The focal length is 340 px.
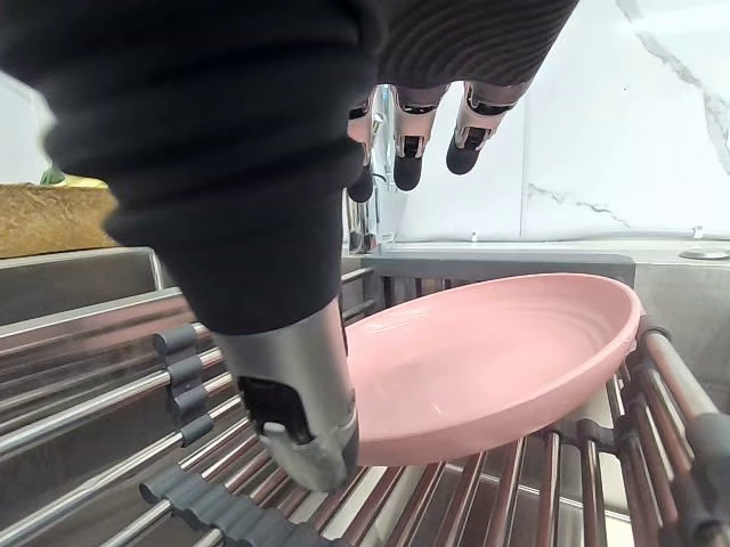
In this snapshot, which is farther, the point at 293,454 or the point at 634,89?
the point at 634,89

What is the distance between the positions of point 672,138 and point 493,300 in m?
0.286

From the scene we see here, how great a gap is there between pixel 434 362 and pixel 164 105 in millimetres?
208

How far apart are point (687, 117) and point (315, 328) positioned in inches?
18.32

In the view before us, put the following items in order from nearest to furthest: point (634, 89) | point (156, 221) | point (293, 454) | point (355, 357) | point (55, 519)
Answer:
point (156, 221) < point (293, 454) < point (55, 519) < point (355, 357) < point (634, 89)

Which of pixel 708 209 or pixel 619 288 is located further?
pixel 708 209

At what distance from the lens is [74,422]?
164 millimetres

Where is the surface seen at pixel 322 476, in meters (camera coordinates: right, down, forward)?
(-0.008, 0.045, 0.081)

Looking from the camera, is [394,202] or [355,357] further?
[394,202]

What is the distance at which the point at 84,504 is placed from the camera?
151 millimetres

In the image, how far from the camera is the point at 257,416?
7.4cm

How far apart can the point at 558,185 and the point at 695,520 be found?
1.268 feet

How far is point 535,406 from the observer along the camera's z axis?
0.100 meters

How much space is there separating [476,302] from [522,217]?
0.211 meters

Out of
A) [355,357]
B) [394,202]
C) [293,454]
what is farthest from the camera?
[394,202]

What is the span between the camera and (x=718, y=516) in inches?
3.10

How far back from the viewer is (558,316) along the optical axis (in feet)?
0.654

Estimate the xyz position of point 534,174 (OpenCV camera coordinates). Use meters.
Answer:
(0.209, -0.133, 0.404)

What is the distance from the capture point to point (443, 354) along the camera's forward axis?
0.227 metres

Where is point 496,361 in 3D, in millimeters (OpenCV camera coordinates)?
(80, 42, 195)

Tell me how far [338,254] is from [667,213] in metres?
0.432

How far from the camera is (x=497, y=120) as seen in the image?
0.129 meters

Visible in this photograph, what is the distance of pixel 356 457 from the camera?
0.280 feet
